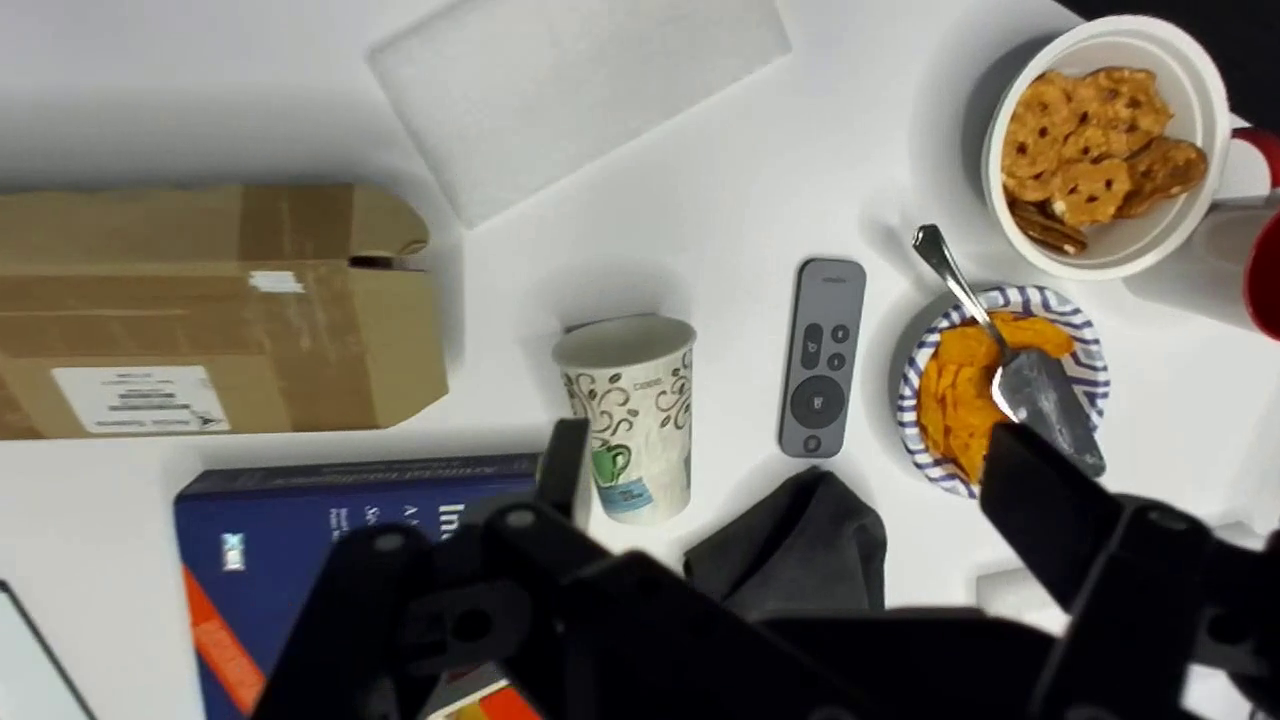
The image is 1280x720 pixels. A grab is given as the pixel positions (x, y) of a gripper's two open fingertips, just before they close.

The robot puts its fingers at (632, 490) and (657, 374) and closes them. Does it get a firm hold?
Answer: No

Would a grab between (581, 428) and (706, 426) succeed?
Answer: Yes

